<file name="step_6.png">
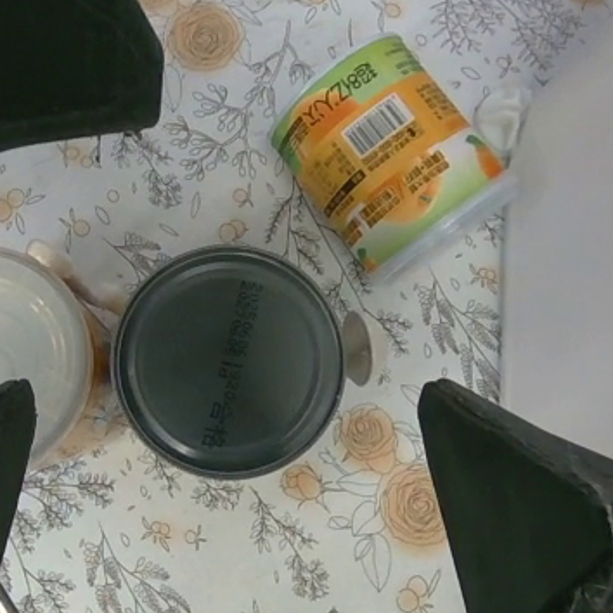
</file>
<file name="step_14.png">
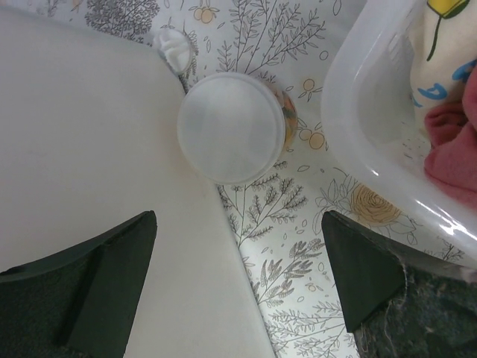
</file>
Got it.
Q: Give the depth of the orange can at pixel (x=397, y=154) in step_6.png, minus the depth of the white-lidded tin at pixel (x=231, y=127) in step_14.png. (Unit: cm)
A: 10.3
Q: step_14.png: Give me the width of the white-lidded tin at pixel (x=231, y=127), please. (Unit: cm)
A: 6.6
